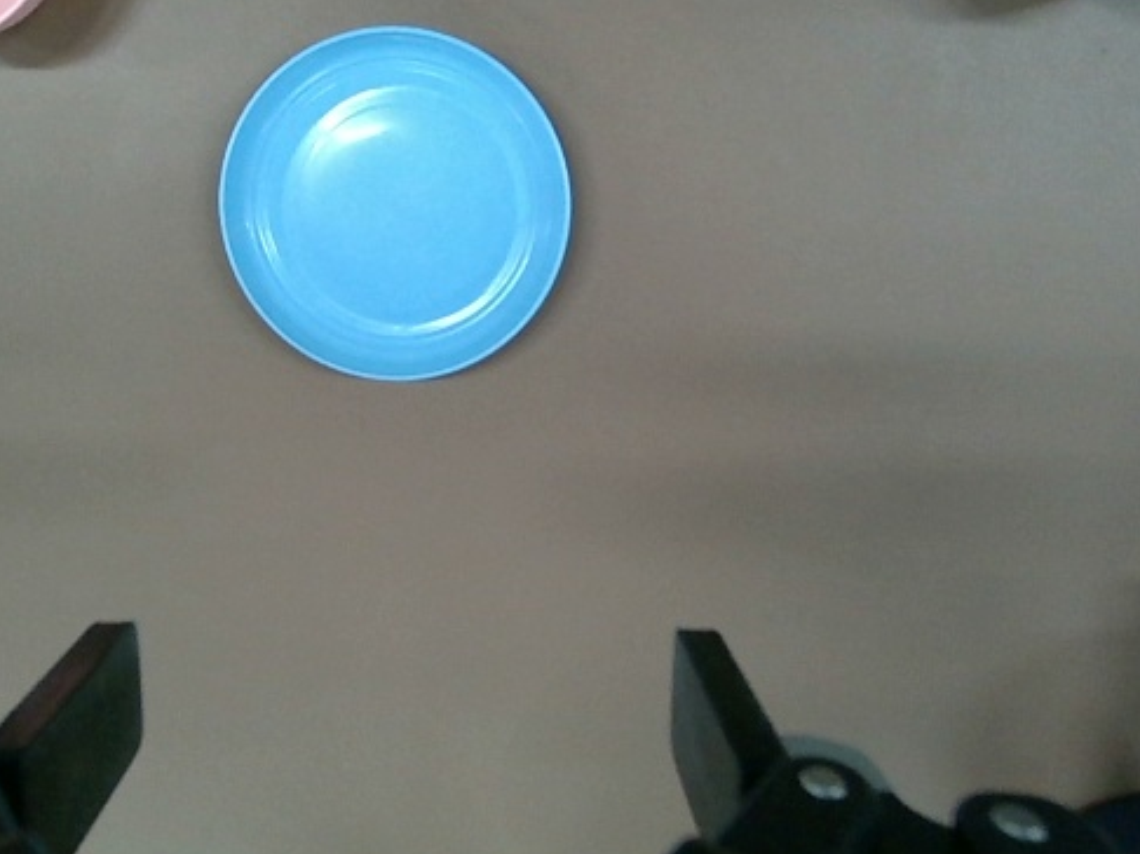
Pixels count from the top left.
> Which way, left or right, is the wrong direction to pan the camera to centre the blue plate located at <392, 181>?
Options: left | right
right
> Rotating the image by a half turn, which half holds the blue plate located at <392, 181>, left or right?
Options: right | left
right
